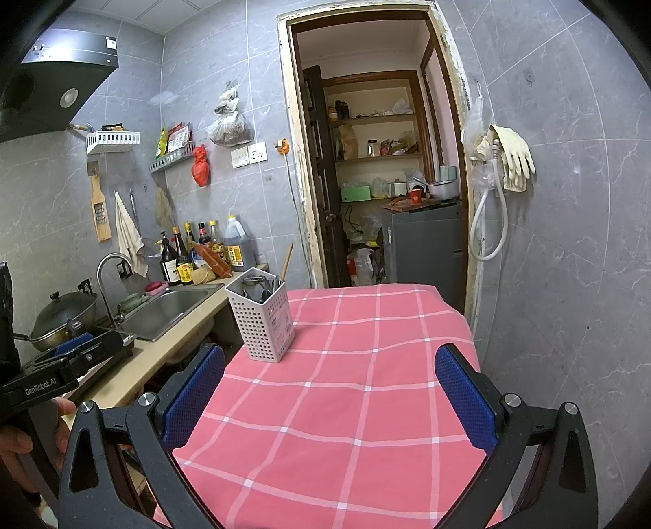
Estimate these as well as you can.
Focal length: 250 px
Taking pixel <469, 129> as the reference, pixel <178, 208> is farther away by 0.383m.
Between pixel <519, 234> and pixel <399, 360>, the more distant from the lens is pixel <519, 234>.
The range from the camera to pixel <318, 438> is 0.282m.
Along the camera's viewing axis, pixel <198, 221> is 1.121m out.
Pixel <302, 224> is at a depth of 1.038m.
The segment joining pixel <302, 224> and pixel <469, 129> has a length of 0.799m.
Measured point to point, pixel <399, 360> and pixel <178, 208> are 1.255m apart.
